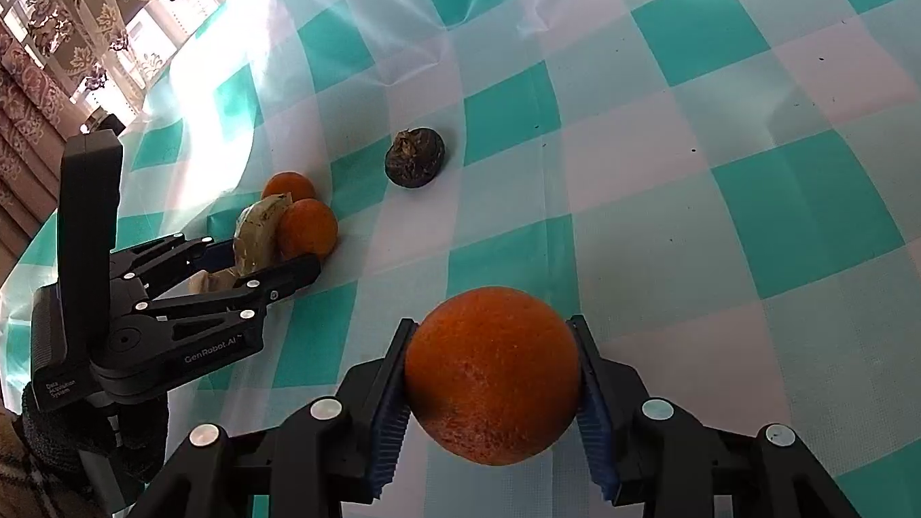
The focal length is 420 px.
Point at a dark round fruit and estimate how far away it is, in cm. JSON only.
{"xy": [417, 152], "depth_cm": 21.7}
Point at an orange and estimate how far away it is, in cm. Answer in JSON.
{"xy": [492, 376], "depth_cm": 8.5}
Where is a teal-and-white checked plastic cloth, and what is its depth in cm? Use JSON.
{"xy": [712, 36], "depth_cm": 16.6}
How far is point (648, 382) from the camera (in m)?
0.11
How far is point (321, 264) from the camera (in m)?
0.23
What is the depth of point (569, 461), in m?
0.10
